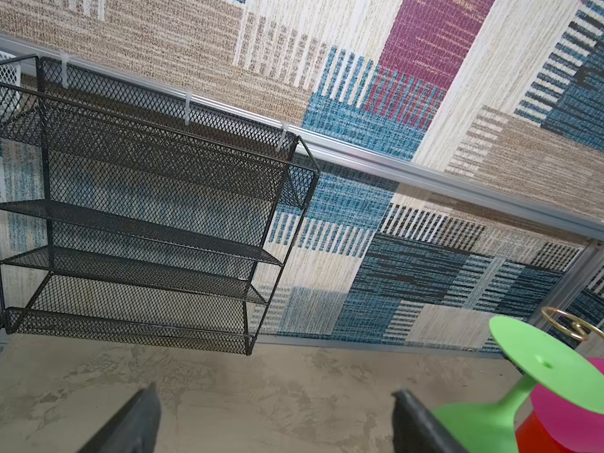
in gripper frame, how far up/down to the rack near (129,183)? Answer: down: 2.2 in
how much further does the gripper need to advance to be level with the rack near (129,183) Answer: 15.0 in
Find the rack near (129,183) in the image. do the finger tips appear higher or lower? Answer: lower
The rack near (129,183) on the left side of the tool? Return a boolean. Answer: true
